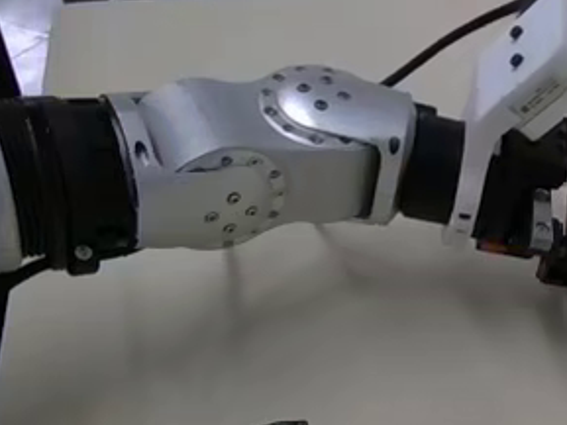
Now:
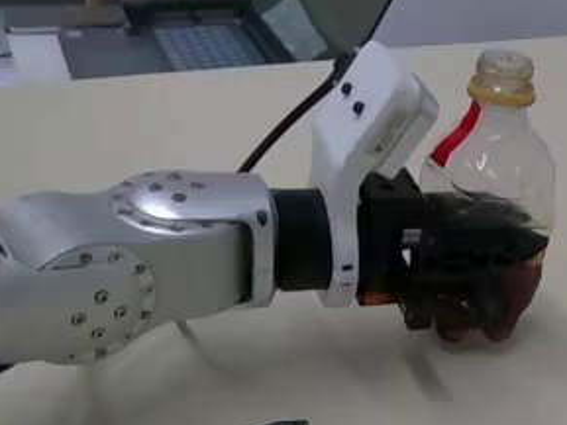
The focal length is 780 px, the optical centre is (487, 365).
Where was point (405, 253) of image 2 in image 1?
[533, 213]
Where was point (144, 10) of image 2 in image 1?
out of view
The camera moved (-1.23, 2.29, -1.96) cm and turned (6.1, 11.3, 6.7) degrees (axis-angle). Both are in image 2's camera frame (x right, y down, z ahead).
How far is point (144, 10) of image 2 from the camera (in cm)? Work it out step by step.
Match in image 1: out of view, so can't triangulate
Depth ≈ 103.2 cm
